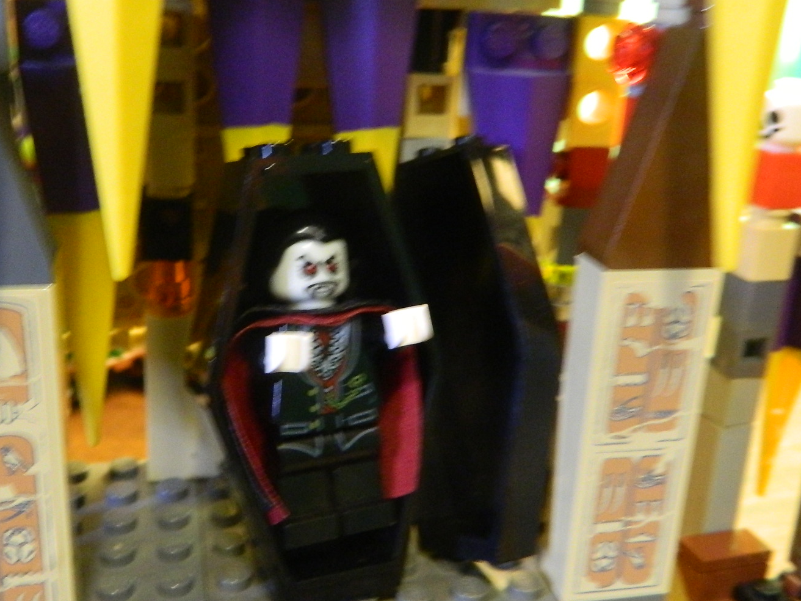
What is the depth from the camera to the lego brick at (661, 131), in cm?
11.1
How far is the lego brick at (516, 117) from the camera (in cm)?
13.7
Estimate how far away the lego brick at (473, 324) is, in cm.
13.1
